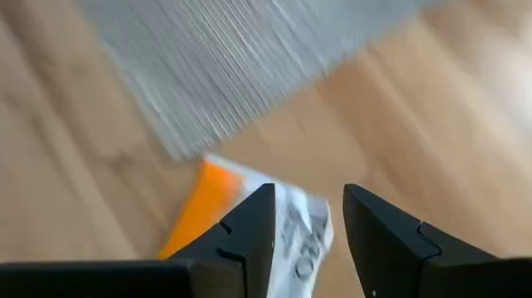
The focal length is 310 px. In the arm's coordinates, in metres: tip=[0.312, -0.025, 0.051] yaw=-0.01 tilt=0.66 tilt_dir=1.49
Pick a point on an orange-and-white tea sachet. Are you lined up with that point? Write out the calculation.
Orange-and-white tea sachet: pixel (294, 239)
Going straight down, the gripper lands at: (298, 210)
Gap right in the picture ≈ -0.002 m
Gap up in the picture ≈ -0.016 m
Picture right, in the arm's axes = (cos(yaw), sin(yaw)) = (cos(-0.01), sin(-0.01)) = (1.000, -0.010)
Picture up, in the arm's axes = (-sin(yaw), cos(yaw)) = (0.010, 1.000)
Move = gap right * picture right + gap up * picture up = -0.002 * (1.000, -0.010) + (-0.016) * (0.010, 1.000) = (-0.002, -0.016) m
New position = tip + move = (0.312, -0.025) + (-0.002, -0.016) = (0.310, -0.041) m
Length of the move = sqrt((-0.002)^2 + (-0.016)^2) = 0.016 m
Lined up (within 0.02 m)? 0.016 < 0.02, so yes
